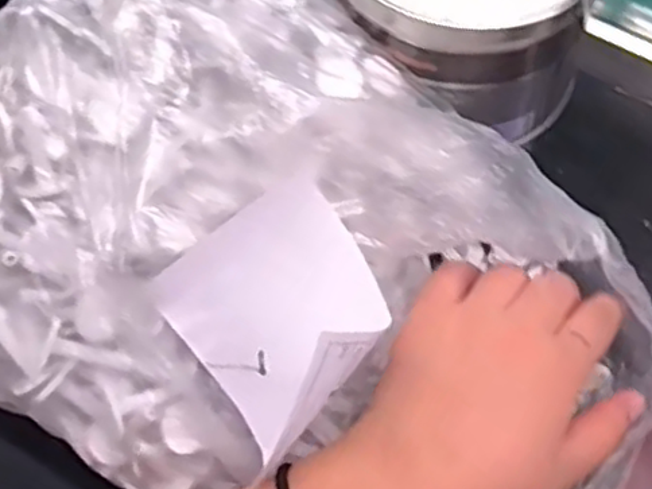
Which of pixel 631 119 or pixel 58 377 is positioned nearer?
pixel 58 377

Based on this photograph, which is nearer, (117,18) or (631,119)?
(117,18)

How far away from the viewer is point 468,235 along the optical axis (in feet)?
1.007

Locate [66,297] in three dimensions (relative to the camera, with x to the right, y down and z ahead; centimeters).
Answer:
(-9.4, 1.9, 31.4)

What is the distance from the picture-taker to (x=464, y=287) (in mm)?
323

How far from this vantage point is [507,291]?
315mm

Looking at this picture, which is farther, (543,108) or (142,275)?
(543,108)

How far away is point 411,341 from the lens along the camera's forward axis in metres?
0.313

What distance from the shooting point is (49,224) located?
304 millimetres

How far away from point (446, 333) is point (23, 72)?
18.4cm

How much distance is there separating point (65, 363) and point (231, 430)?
66 mm

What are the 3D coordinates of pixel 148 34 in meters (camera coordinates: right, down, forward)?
(-0.065, -0.079, 0.316)

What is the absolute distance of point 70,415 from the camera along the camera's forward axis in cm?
32.0

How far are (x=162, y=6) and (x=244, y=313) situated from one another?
0.394ft

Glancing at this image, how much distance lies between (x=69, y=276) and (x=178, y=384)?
57mm

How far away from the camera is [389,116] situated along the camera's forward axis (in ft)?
1.070

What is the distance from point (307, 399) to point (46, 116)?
142 mm

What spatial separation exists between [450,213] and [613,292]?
0.281ft

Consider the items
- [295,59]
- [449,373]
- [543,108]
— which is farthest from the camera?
[543,108]

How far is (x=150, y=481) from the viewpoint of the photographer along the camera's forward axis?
1.078 ft

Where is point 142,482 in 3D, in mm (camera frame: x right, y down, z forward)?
(-70, 93, 328)

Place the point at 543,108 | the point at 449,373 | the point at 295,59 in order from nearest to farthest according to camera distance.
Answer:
the point at 449,373
the point at 295,59
the point at 543,108

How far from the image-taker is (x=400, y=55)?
361 mm
